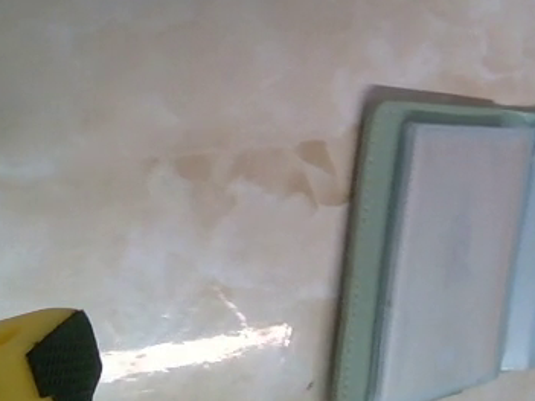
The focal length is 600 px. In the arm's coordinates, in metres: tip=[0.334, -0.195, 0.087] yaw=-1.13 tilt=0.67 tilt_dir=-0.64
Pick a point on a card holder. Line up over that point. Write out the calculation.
Card holder: pixel (496, 249)
Where the gripper would land: (166, 217)
Gap right in the picture ≈ 0.114 m
Gap up in the picture ≈ -0.030 m
Picture right, in the arm's axes = (cos(yaw), sin(yaw)) = (cos(-1.13), sin(-1.13)) = (0.427, -0.904)
Picture up, in the arm's axes = (-sin(yaw), cos(yaw)) = (0.904, 0.427)
Move = gap right × picture right + gap up × picture up = 0.114 × (0.427, -0.904) + (-0.030) × (0.904, 0.427) = (0.022, -0.116) m
New position = tip + move = (0.334, -0.195) + (0.022, -0.116) = (0.356, -0.311) m
Length of the move = √(0.022² + (-0.116)²) = 0.118 m
Lined up already (within 0.02 m)? 0.118 ≥ 0.02, so no
